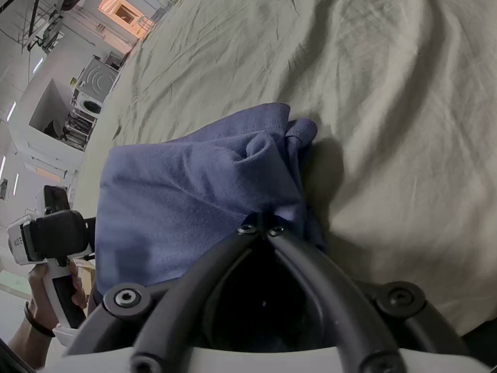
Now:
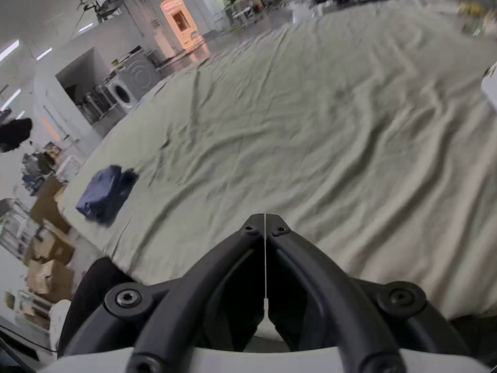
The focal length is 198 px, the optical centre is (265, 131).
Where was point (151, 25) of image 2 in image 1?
[98, 31]
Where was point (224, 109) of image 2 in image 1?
[159, 68]
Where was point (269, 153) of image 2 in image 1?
[197, 88]
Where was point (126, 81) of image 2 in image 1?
[91, 93]
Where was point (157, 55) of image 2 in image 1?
[115, 56]
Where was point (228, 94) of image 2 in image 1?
[162, 52]
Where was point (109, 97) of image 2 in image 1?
[85, 116]
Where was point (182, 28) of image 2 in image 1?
[129, 20]
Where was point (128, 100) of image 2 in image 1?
[100, 110]
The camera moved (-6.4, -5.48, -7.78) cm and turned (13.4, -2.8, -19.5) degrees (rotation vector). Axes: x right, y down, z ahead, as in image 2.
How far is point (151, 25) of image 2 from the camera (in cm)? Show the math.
Match in image 1: (98, 31)
Lens distortion: too large to triangulate
Depth by eye ≈ 608.8 cm
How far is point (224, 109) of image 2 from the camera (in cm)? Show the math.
Match in image 1: (159, 68)
Lens distortion: too large to triangulate
Depth by eye ≈ 48.9 cm
